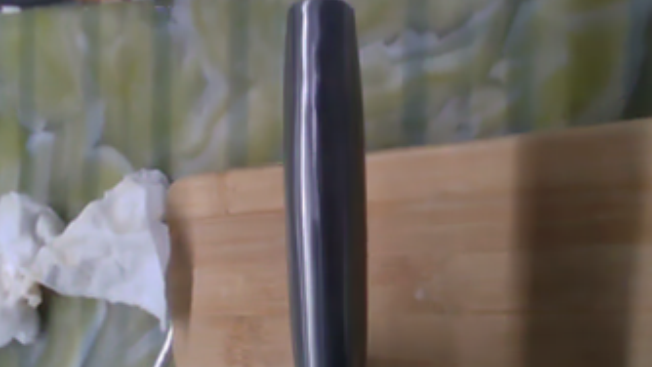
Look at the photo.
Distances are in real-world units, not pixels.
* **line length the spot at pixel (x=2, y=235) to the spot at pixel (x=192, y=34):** 13 centimetres
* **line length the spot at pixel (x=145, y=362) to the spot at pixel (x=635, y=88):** 23 centimetres
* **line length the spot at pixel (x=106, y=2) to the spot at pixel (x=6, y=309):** 15 centimetres
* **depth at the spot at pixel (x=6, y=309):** 40 centimetres
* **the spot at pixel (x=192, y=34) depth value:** 37 centimetres
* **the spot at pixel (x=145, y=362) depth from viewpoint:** 38 centimetres
